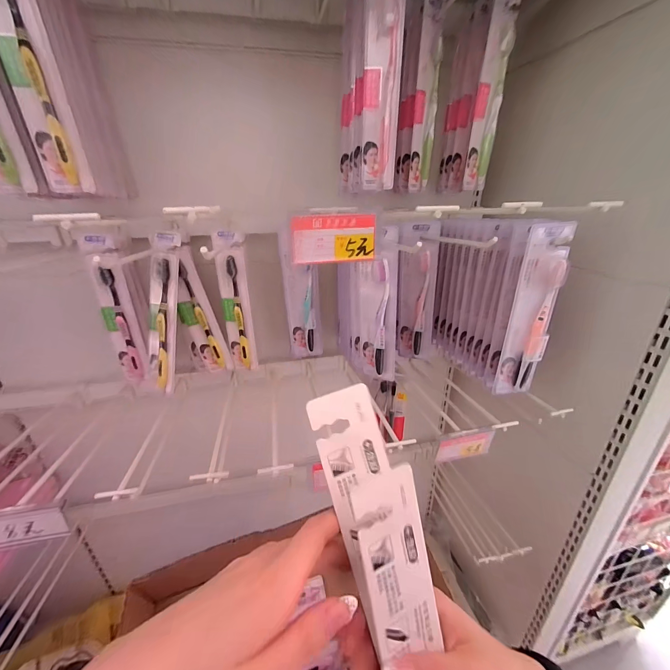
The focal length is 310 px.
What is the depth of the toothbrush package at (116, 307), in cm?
45.0
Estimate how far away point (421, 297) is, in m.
0.50
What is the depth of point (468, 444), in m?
0.40
